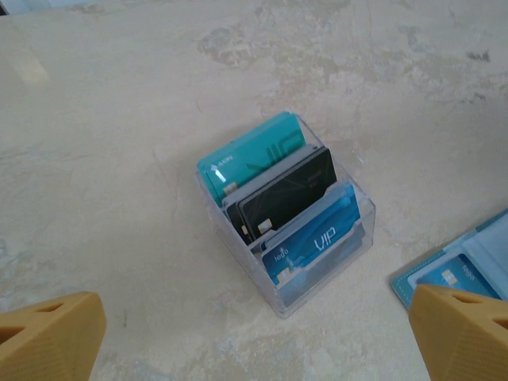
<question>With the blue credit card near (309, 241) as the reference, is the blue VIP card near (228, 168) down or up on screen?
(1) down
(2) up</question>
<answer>2</answer>
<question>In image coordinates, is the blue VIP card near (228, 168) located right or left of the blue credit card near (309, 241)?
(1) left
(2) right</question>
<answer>1</answer>
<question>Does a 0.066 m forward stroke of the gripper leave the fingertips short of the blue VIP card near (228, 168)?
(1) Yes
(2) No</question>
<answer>1</answer>
